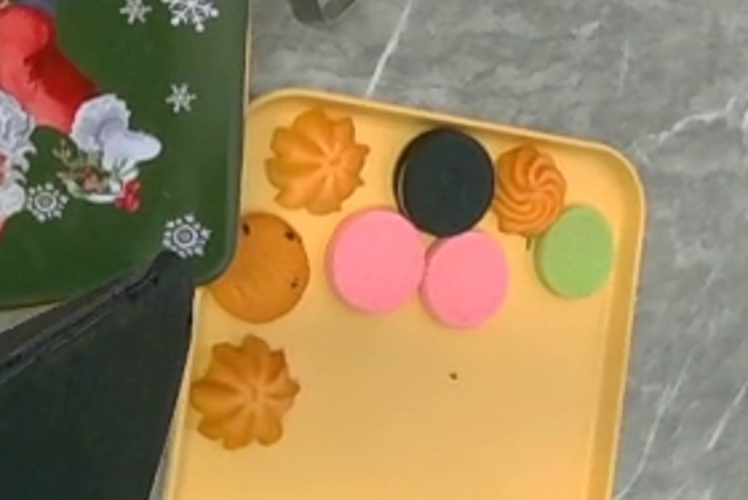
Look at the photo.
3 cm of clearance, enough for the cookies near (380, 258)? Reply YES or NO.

NO

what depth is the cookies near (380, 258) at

It's about 44.4 cm away.

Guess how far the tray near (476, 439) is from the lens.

It's roughly 48.3 cm from the lens.

